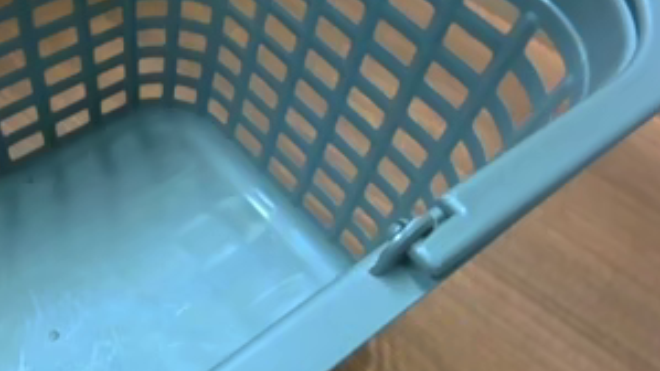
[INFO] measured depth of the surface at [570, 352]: 51.0 cm.
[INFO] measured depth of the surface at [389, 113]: 38.5 cm.
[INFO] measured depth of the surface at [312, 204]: 47.1 cm.
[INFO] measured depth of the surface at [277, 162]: 47.5 cm.
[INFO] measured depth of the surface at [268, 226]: 48.1 cm.
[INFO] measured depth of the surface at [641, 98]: 23.3 cm.
